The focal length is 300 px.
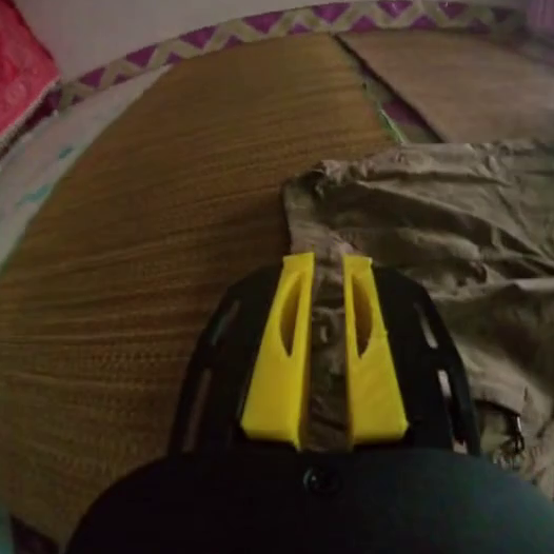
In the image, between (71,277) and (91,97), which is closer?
(71,277)

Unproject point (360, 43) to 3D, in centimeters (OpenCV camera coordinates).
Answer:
(33.3, -104.9, 104.0)

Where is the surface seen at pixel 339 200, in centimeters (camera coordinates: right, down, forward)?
(8.3, -10.2, 38.3)

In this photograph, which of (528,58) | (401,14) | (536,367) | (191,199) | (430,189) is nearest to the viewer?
(536,367)

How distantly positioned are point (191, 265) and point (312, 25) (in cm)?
168.2

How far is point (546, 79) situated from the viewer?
2.089ft

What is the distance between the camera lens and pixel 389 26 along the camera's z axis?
126.8cm

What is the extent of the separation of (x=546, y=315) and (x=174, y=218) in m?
0.532

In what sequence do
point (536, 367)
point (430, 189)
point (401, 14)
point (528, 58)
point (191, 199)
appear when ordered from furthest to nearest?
1. point (401, 14)
2. point (528, 58)
3. point (191, 199)
4. point (430, 189)
5. point (536, 367)

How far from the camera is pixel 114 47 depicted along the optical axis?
4.313 ft

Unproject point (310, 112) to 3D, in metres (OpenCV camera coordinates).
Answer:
(0.066, -0.381, 0.621)

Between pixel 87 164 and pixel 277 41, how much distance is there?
115.9 centimetres

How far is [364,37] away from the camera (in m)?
1.120

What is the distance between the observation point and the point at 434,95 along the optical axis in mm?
615

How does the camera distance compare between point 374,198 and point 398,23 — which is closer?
point 374,198

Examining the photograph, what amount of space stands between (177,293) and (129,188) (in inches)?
13.54

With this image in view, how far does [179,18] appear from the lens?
4.090ft

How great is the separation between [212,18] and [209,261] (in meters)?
1.673

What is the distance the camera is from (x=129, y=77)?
1.453m

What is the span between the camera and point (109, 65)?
138.7cm

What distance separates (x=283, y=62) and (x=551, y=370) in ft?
3.918

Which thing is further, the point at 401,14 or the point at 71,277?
the point at 401,14

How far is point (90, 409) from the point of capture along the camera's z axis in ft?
1.029
